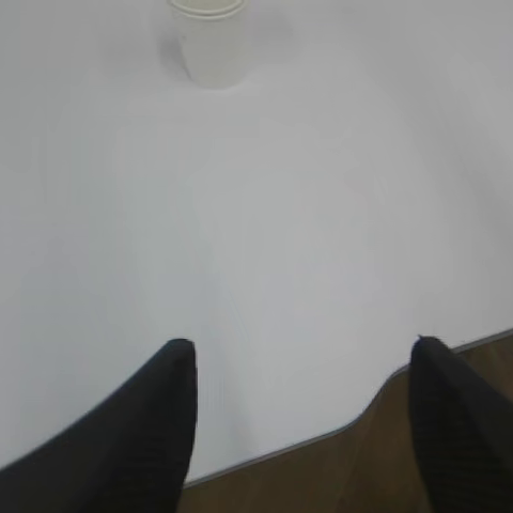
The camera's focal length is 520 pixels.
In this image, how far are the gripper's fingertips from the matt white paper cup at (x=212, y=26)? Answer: 36.7 centimeters
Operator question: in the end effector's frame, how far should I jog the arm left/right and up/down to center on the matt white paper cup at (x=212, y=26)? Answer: left 7.0 centimeters and up 8.0 centimeters
